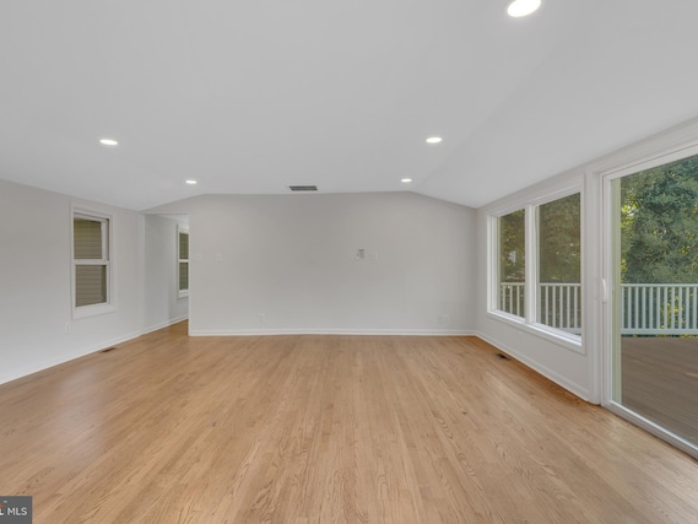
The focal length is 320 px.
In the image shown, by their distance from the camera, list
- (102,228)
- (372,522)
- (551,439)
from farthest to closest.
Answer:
(102,228) > (551,439) > (372,522)

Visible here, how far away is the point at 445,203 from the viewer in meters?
5.59

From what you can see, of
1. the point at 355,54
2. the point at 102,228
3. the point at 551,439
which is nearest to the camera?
the point at 355,54

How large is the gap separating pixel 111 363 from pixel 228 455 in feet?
9.51

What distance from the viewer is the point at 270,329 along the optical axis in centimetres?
553

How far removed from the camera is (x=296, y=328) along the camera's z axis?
556 cm

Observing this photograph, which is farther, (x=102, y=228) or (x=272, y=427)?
(x=102, y=228)

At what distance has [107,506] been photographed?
1597mm

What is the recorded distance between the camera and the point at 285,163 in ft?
12.6

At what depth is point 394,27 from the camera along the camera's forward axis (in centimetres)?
162

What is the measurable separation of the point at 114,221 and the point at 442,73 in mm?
5148

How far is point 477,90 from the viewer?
2.20m

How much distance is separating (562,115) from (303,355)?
12.2ft

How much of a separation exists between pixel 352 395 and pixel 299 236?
3.21 meters

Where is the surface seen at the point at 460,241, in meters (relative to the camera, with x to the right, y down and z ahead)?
(1.89, -0.36, 5.56)

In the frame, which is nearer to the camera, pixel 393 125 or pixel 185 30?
pixel 185 30

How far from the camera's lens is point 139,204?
5.08m

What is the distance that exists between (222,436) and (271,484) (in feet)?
2.22

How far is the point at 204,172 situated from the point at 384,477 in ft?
12.6

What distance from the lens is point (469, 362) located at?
160 inches

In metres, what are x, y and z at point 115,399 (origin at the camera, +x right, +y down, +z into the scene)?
(-2.14, 1.26, 2.89)

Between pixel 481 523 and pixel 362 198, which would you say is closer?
pixel 481 523

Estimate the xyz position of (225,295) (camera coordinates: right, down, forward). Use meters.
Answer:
(-2.15, 0.57, 5.48)
